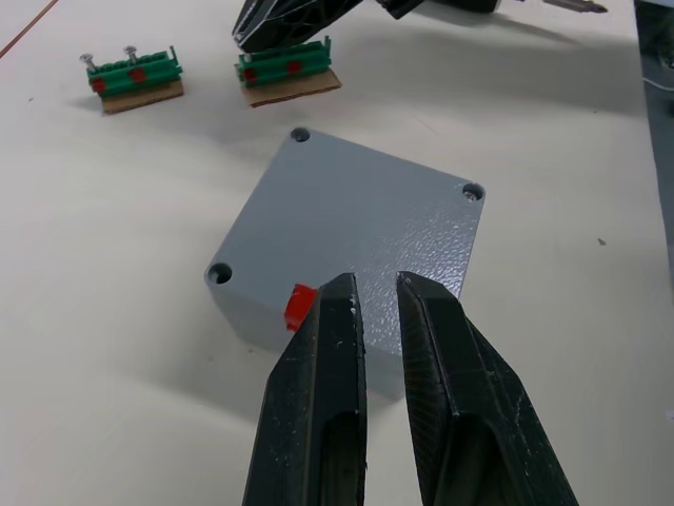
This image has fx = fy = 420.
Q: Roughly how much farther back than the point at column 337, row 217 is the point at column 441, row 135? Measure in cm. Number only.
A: 9.7
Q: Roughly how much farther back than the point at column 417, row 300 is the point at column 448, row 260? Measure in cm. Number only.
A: 5.4
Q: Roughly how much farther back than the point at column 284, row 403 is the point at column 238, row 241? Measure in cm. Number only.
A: 7.0
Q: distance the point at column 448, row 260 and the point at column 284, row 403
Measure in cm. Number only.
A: 8.6
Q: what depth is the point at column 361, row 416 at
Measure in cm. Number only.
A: 5.9
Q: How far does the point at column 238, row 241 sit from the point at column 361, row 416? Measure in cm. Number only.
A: 8.5
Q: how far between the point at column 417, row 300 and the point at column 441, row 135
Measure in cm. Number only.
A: 17.9
